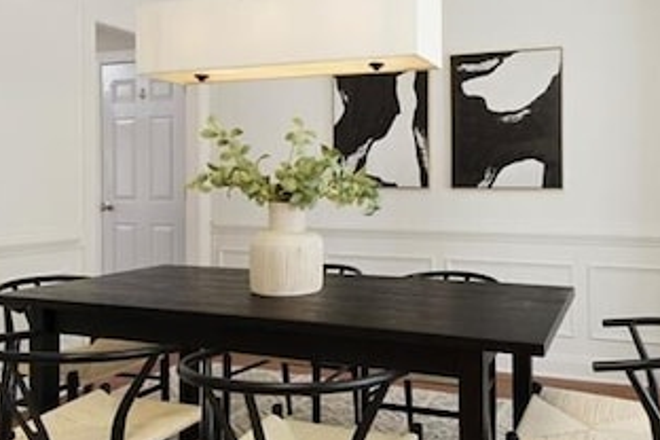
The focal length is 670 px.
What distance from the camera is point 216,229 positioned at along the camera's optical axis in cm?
516

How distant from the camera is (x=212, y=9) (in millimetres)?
2460

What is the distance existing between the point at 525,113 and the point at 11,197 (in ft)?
9.55

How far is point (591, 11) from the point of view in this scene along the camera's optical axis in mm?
3849

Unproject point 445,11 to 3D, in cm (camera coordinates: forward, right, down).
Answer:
(425, 75, -135)

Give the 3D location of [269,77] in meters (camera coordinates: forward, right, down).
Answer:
(2.57, -0.22, -0.54)

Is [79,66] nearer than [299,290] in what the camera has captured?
No

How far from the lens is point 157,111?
5.53 m

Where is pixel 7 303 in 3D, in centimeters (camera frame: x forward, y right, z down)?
(245, -109, 28)

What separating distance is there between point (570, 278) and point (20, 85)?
128 inches

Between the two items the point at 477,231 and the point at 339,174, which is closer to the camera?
the point at 339,174

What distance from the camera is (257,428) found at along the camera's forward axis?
5.37ft

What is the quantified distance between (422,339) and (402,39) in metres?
0.99

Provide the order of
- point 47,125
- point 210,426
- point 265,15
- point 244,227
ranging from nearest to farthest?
point 210,426 < point 265,15 < point 47,125 < point 244,227

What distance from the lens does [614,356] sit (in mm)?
3925

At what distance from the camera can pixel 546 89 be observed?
13.0 ft

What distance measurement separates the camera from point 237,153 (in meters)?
2.38

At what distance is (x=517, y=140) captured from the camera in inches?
160

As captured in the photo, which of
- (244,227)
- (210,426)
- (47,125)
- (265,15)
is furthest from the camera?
(244,227)

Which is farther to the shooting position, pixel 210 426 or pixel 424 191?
pixel 424 191

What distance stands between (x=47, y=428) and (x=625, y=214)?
3163mm

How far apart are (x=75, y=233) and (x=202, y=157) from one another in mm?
1276

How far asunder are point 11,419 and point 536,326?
150cm
